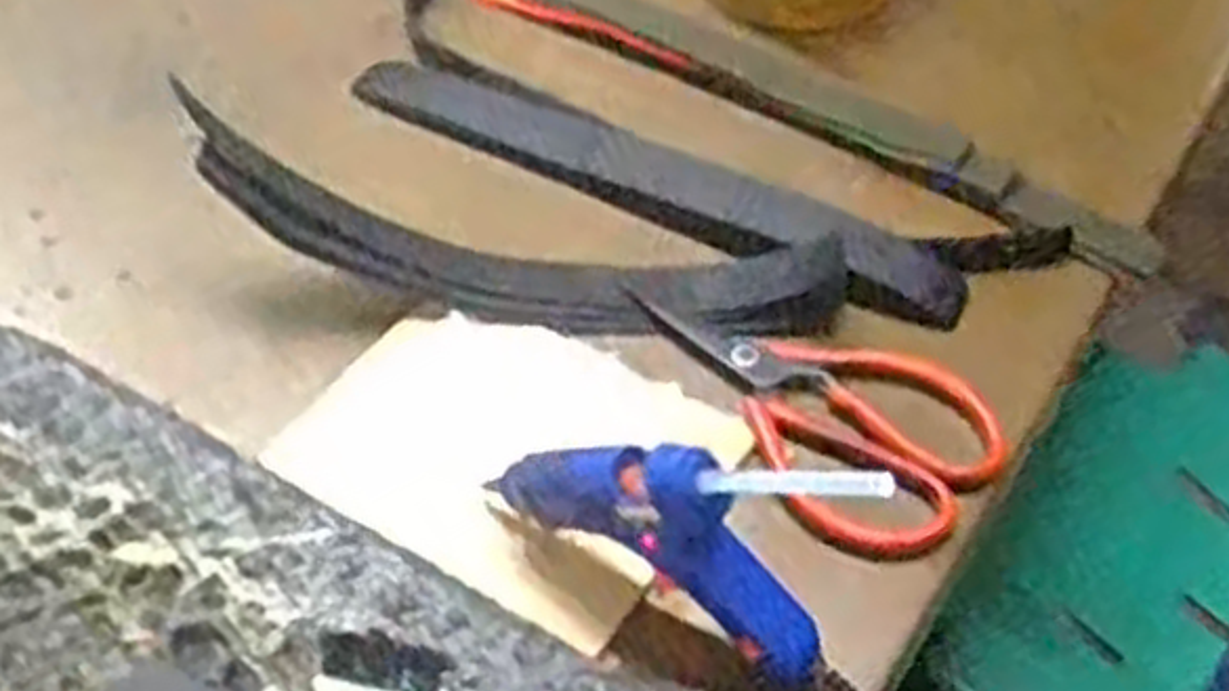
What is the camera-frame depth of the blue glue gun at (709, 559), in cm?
52.0
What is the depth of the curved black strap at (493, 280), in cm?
63.0
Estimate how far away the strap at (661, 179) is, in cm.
69.1
